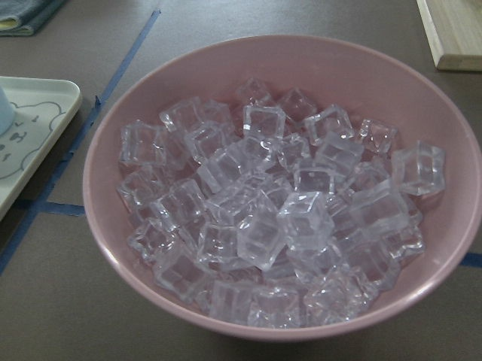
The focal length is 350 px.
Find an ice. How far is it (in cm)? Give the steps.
Pixel: (417, 165)
Opposite edges: (418, 141), (418, 195)
Span in the image = 195 - 141 = 54 px
Real span ≈ 3.1 cm
Distance = focal length * real span / span in the image = 350 * 3.1 / 54 = 20.1 cm
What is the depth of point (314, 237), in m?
0.185
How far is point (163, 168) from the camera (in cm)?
22.1
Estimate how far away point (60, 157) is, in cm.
32.3
